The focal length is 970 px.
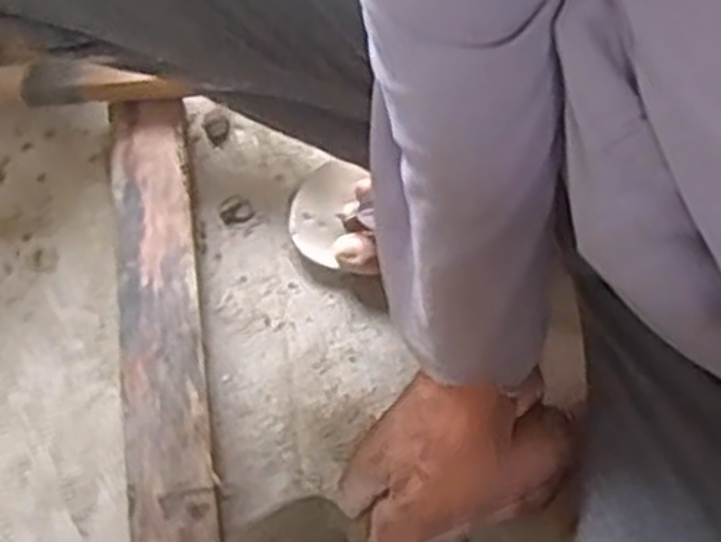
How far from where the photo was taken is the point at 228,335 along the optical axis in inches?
26.13

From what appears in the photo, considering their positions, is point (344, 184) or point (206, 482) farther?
point (344, 184)

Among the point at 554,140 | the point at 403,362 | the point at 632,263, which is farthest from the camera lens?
the point at 403,362

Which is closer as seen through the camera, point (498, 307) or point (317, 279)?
point (498, 307)

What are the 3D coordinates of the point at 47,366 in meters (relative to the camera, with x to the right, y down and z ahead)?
(-0.212, 0.065, 0.647)

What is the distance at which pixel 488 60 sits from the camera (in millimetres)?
356

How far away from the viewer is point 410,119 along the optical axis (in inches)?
15.13

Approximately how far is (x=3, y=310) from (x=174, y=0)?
1.044 ft

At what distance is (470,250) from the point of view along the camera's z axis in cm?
39.5

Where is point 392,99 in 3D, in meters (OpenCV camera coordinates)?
(0.013, -0.069, 0.390)

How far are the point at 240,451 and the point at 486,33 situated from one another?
0.365m

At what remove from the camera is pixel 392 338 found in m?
0.666

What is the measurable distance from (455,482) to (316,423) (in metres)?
0.224

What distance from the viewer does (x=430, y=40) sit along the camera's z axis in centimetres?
35.5

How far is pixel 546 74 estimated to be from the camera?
366 millimetres

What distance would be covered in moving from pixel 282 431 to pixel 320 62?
0.924 feet

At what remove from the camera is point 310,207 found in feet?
2.277

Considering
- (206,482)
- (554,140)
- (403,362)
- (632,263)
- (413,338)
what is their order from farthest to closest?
(403,362)
(206,482)
(413,338)
(554,140)
(632,263)

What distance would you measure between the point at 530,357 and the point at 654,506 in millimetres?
84

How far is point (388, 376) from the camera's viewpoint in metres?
0.655

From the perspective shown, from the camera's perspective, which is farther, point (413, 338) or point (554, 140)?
point (413, 338)

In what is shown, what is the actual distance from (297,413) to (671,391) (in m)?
0.307

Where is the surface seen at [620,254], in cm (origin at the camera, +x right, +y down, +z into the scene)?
(8.9, -0.6, 33.7)
